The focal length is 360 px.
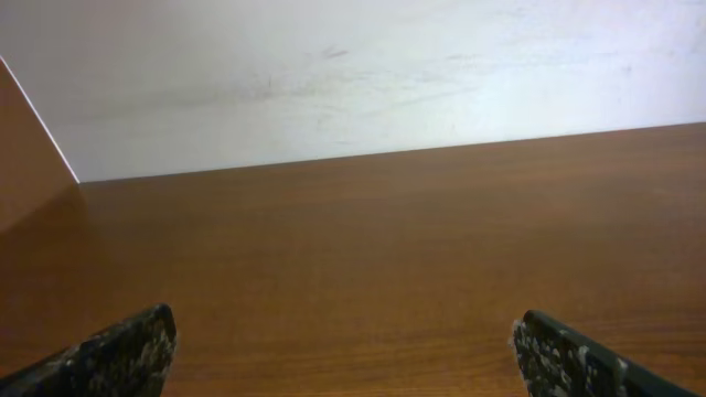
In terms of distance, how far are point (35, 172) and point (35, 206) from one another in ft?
0.188

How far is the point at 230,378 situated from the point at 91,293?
21.7cm

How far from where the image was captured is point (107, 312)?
0.352 metres

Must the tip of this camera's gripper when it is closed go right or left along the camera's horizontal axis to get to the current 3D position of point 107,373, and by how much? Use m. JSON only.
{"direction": "left", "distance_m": 0.046}

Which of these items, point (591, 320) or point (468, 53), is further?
point (468, 53)

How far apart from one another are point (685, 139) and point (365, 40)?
0.509 meters

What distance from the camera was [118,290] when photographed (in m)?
0.378

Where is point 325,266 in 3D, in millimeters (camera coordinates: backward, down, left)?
(-378, 71, 29)

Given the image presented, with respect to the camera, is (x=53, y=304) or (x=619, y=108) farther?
(x=619, y=108)

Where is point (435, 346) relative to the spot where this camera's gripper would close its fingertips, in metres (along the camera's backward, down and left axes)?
(-0.185, 0.082, -0.065)

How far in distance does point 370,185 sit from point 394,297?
0.736 feet

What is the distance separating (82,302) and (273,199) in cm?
25.1

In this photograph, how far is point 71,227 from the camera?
0.512m

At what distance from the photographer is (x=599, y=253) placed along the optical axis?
34.9 cm

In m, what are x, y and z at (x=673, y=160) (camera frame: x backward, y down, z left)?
(-0.489, -0.053, -0.441)

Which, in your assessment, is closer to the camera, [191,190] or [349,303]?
[349,303]

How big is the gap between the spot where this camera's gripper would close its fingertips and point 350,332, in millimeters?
220

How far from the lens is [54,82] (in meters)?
0.576

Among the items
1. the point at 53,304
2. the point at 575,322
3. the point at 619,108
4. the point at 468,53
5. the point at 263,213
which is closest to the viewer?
the point at 575,322

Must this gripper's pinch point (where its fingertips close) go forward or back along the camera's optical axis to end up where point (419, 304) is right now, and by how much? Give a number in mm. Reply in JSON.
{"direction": "forward", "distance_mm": 224}

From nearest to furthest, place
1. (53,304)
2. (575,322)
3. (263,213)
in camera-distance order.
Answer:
1. (575,322)
2. (53,304)
3. (263,213)

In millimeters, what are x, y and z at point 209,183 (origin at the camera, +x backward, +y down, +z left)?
(-595, -26, 241)

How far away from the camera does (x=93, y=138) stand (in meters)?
0.624

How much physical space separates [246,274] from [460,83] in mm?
427

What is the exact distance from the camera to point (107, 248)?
0.452 meters

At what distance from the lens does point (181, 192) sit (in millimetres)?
577

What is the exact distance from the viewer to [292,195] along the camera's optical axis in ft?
1.719
